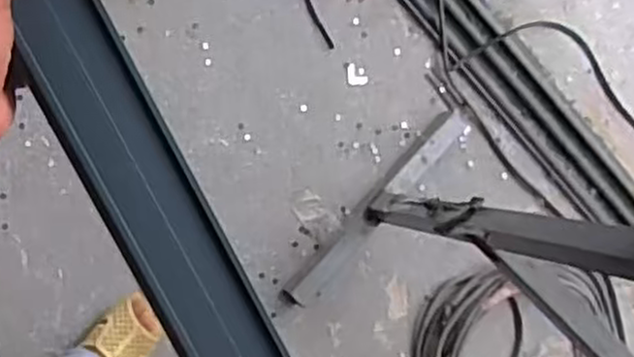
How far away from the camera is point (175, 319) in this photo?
455 mm

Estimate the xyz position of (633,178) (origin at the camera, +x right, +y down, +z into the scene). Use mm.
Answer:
(580, -1, 1557)

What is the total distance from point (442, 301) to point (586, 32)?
57.5 centimetres

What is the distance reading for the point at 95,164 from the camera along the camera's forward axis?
428 millimetres

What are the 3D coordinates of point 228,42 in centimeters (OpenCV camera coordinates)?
(-15.5, -23.2, 127.8)

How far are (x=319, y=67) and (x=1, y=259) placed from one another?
2.077 feet

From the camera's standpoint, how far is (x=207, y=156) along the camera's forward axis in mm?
1273

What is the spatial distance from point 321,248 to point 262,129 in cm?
23.6

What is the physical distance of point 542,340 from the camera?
1493 millimetres

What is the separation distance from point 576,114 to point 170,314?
1.225 m

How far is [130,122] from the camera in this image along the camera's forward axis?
0.439 m

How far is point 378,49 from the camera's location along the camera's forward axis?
135.8cm

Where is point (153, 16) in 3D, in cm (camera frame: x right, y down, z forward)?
(-27.5, -27.0, 123.0)

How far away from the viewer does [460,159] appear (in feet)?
4.668

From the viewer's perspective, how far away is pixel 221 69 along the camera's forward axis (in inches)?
50.31

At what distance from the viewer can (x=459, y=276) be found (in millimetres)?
1419

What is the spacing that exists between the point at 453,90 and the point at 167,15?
0.530 m
